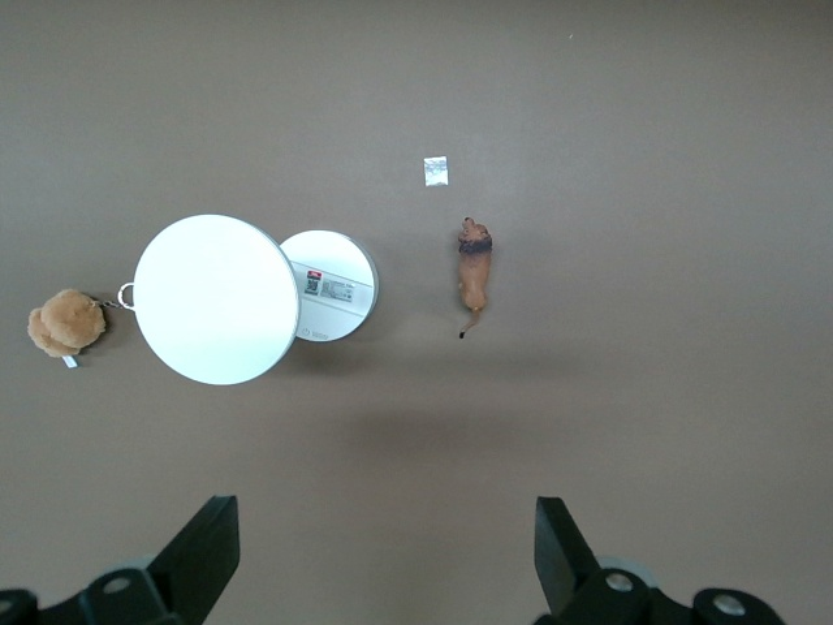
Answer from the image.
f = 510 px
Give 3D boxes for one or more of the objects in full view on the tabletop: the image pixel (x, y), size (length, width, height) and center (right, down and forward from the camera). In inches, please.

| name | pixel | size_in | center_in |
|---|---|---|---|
| brown toy animal | [475, 241] | [4.6, 1.2, 2.6] | [2.3, -1.4, 20.5] |
| brown toy animal | [70, 320] | [3.0, 2.4, 1.6] | [-15.2, 0.5, 22.1] |

